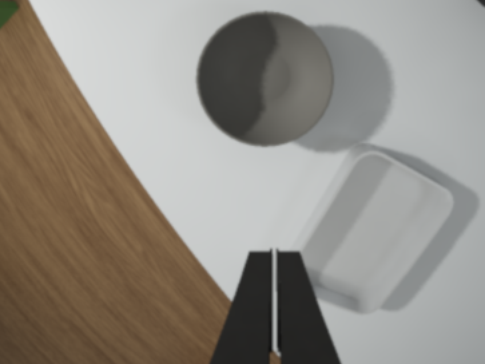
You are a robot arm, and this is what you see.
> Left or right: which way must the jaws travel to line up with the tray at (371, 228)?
right
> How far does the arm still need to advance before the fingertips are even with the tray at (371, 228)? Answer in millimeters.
335
